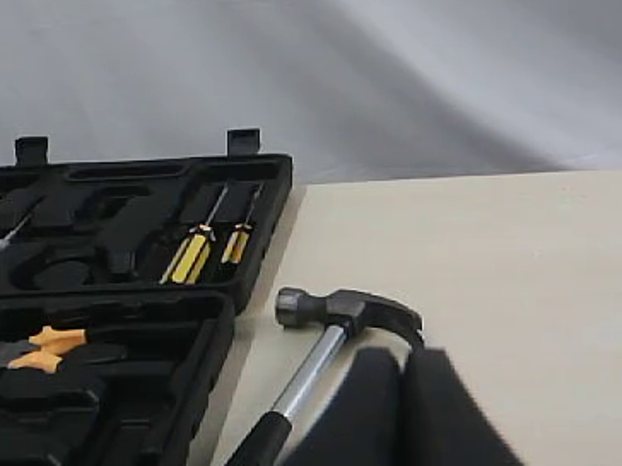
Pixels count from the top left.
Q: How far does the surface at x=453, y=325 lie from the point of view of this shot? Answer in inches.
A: 19.9 in
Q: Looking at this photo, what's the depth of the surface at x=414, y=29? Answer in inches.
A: 31.1 in
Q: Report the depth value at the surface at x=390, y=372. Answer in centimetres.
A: 10.7 cm
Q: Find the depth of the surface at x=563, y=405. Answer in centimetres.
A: 43.0 cm
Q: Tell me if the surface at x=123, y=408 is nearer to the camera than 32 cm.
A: no
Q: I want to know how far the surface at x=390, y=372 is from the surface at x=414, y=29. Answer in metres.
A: 0.720 m
